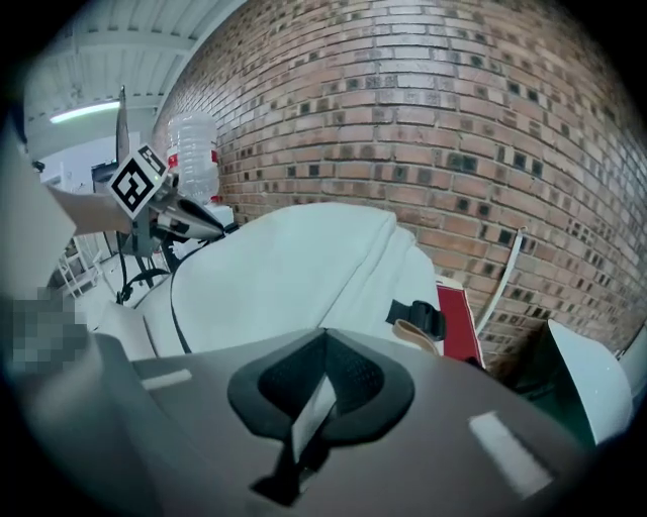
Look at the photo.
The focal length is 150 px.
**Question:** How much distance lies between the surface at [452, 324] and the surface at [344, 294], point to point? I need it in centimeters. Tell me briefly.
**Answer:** That's roughly 25.3 cm.

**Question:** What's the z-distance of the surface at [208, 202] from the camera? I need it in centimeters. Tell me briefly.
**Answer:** Looks like 61.5 cm.

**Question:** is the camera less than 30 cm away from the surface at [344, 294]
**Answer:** Yep.

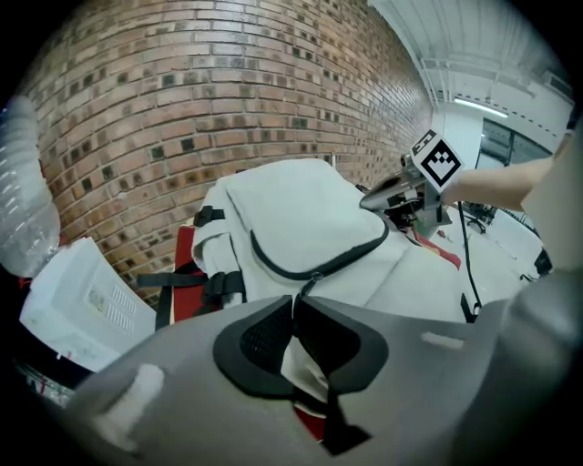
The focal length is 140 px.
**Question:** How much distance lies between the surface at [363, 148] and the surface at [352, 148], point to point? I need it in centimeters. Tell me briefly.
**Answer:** That's roughly 15.5 cm.

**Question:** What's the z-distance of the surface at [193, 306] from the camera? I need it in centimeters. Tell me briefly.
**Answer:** Looks like 17.6 cm.

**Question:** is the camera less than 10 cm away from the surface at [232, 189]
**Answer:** Nope.

